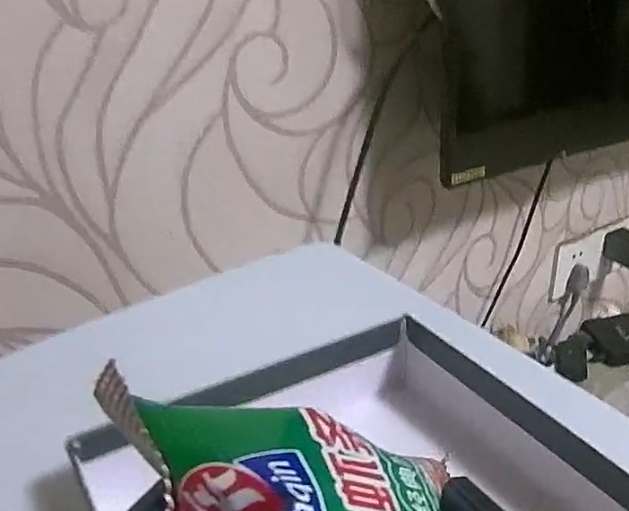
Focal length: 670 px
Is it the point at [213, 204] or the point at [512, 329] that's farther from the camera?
the point at [512, 329]

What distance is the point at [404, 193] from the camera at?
0.680 m

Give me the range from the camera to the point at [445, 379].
0.299 m

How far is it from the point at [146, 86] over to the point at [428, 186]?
0.324 m

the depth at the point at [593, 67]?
0.653 m

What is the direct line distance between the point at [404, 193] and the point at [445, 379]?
0.401 m

